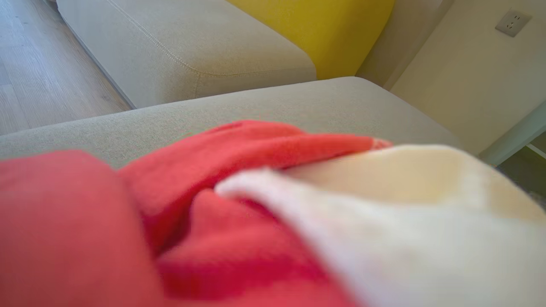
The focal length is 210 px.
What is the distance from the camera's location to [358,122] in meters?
0.42

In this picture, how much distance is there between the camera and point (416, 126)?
0.51m

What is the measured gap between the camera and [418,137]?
471 mm

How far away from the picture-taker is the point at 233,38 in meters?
0.60

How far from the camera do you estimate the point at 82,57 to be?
0.92 m

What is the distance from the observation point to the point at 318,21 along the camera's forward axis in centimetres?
70.5

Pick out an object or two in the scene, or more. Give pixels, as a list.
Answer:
- grey seat (298, 102)
